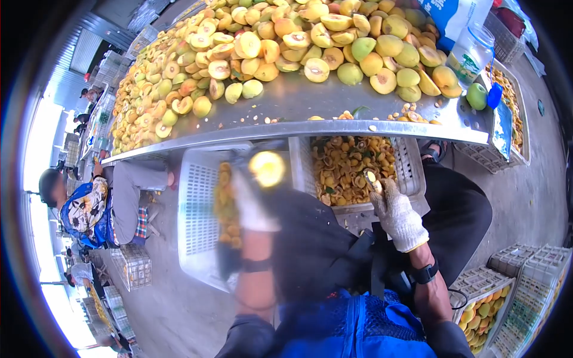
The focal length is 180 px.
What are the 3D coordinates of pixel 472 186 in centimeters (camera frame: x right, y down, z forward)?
(40.0, 0.8, 28.8)

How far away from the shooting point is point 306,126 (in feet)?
1.054

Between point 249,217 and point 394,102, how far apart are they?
370 millimetres

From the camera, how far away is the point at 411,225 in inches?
11.11

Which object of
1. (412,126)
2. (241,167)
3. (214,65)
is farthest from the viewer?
(214,65)

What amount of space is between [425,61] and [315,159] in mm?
525

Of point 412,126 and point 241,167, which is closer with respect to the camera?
point 241,167

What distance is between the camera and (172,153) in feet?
3.442

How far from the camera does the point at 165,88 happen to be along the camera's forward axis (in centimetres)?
40.8

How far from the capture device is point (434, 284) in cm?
23.8

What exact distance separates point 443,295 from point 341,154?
1.911 feet

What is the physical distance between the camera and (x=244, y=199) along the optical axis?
252 mm

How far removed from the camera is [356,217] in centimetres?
70.2

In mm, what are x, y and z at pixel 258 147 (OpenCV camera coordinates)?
(-67, -53, 271)

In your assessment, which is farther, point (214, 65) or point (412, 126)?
point (214, 65)

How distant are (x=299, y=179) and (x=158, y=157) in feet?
3.686

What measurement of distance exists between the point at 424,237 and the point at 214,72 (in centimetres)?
61.4

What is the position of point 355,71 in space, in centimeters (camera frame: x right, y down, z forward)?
(11.8, -24.6, 34.1)

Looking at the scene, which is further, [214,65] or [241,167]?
[214,65]

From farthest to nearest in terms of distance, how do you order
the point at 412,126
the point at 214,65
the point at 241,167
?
the point at 214,65, the point at 412,126, the point at 241,167

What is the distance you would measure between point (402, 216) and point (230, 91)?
1.581ft

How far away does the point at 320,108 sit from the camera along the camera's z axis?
1.237 ft

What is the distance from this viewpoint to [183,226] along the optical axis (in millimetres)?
620
